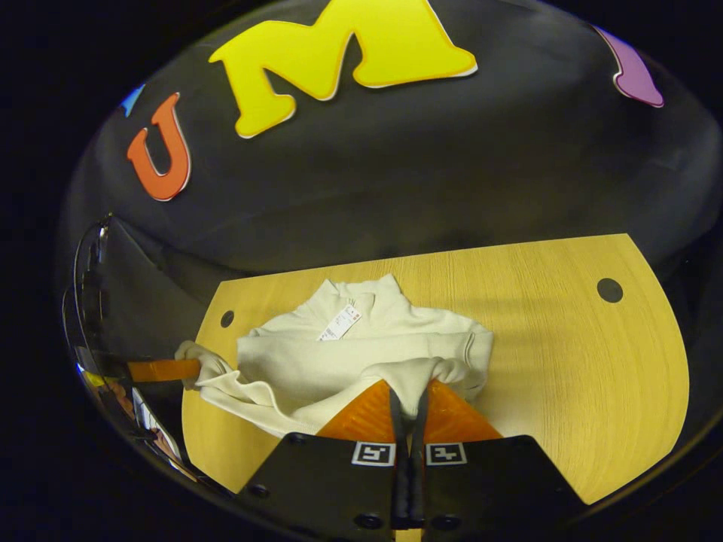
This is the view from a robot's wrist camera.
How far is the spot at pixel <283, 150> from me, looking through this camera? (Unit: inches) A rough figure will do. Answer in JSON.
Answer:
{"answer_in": 14}
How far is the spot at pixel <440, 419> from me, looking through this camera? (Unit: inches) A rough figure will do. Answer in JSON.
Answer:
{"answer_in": 3}
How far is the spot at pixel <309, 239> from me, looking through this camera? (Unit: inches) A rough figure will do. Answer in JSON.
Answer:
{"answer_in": 20}
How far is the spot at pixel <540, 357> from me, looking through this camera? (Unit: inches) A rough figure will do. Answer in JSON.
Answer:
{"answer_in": 10}
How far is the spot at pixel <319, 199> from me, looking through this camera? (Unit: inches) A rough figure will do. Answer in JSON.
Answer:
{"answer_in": 16}
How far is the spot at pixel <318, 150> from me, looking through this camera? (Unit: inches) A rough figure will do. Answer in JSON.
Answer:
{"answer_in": 13}
